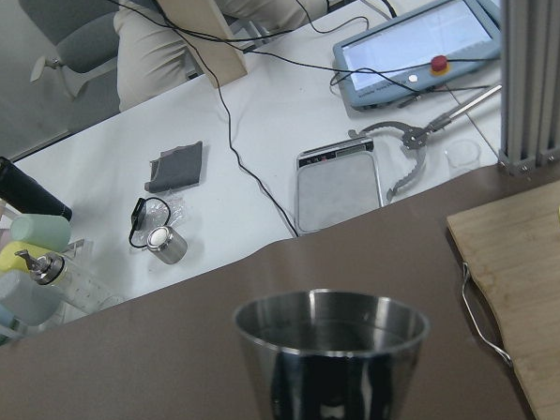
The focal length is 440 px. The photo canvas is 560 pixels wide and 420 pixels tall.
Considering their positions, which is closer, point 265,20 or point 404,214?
point 404,214

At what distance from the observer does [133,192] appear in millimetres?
982

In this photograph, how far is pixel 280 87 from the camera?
1.002m

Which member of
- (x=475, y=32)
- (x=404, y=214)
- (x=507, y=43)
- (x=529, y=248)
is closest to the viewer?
(x=507, y=43)

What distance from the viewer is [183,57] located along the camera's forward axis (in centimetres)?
131.3

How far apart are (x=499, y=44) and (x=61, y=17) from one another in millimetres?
1927

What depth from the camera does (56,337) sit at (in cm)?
67.3

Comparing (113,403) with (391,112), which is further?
(391,112)

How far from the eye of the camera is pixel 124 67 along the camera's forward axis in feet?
4.057

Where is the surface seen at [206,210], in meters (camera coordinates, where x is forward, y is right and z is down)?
(0.863, -0.144, 0.001)

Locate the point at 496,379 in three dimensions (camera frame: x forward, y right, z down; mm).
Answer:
(424, 212, 166)

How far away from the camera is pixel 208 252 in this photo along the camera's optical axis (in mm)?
798

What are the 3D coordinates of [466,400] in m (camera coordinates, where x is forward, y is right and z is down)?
(0.423, 0.182, 0.186)

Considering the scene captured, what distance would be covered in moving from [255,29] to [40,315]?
918 millimetres

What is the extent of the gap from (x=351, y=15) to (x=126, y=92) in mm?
643

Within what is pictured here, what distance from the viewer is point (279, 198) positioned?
0.809m

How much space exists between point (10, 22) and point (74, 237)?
5.550ft

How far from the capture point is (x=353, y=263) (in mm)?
553

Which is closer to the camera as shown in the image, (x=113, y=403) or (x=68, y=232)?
(x=113, y=403)

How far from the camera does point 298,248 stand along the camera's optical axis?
593 millimetres

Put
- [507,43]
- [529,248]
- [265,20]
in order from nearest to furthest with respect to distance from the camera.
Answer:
[507,43] < [529,248] < [265,20]

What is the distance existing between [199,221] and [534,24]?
63.3cm

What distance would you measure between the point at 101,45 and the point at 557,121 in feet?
6.708
